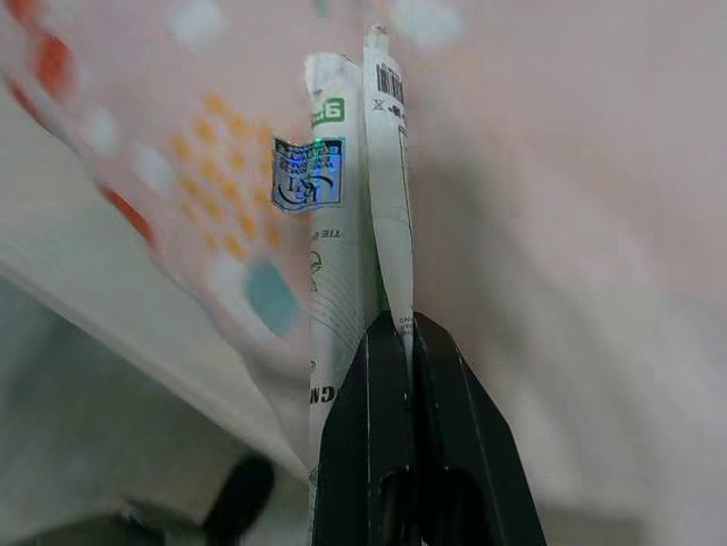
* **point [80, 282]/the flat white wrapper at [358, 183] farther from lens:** point [80, 282]
